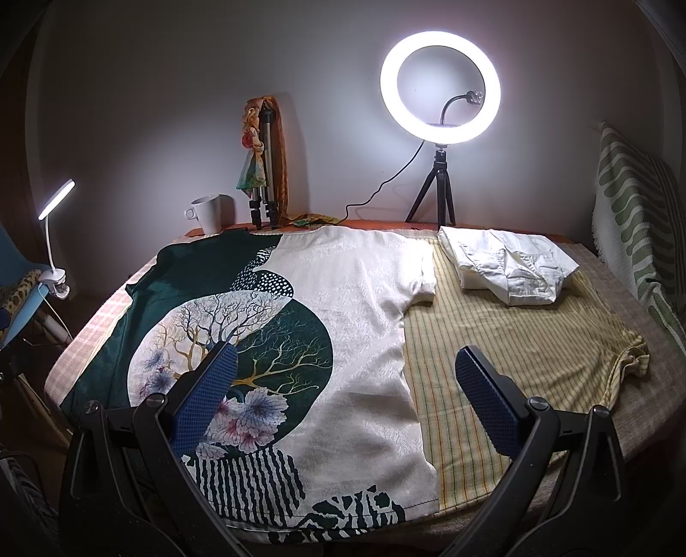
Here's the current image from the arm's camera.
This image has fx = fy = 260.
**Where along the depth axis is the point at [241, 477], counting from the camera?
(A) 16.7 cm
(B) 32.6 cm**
(A)

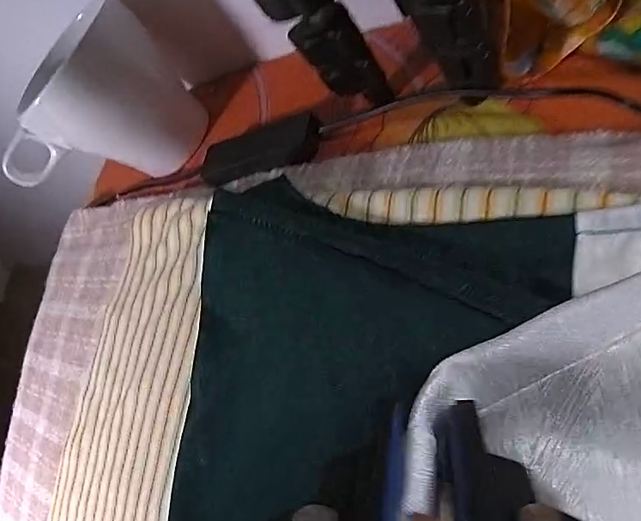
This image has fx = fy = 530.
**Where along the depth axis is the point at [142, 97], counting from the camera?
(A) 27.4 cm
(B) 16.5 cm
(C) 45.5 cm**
(A)

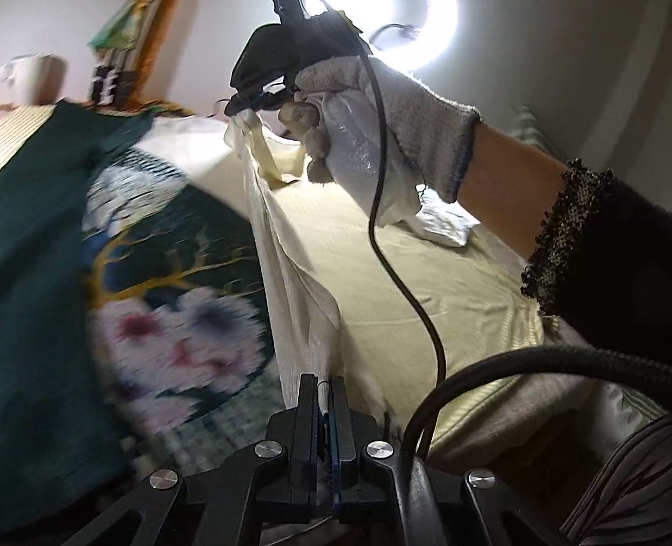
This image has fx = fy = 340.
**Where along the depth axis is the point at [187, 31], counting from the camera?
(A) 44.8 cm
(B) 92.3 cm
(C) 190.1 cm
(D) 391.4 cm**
(A)

